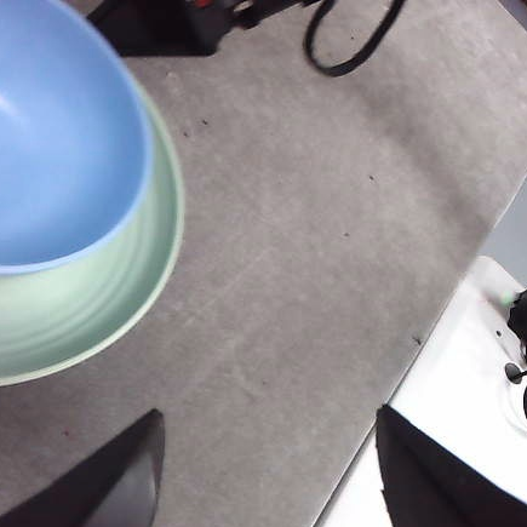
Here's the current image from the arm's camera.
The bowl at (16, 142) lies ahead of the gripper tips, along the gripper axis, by 7.2 in.
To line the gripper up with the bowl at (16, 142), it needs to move 5.1 in left.
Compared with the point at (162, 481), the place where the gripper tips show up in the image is higher.
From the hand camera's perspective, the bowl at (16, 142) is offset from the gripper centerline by 1.7 in up.
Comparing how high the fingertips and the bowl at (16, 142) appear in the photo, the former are lower.
